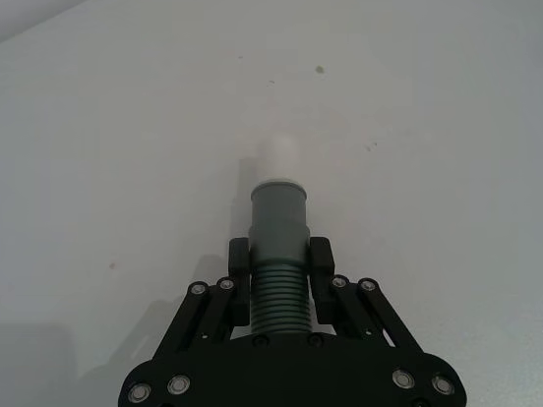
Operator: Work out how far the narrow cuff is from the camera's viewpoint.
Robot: I'd estimate 16.8 cm.
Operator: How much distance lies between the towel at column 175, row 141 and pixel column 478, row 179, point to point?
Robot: I can't find the towel in this picture.
